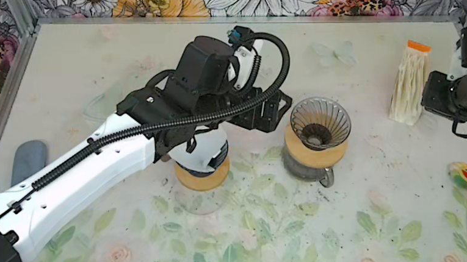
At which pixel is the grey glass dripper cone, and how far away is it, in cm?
(324, 124), 89.7 cm
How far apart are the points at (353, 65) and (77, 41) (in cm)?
70.8
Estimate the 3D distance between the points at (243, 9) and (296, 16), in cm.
15.1
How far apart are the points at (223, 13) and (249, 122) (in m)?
0.630
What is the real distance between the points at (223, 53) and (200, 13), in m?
0.679
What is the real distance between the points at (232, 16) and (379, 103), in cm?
44.8
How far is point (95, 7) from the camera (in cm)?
125.2
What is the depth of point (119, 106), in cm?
56.0
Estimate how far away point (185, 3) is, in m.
1.248
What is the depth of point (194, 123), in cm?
52.2
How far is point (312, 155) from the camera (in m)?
0.869
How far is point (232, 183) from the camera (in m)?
0.946
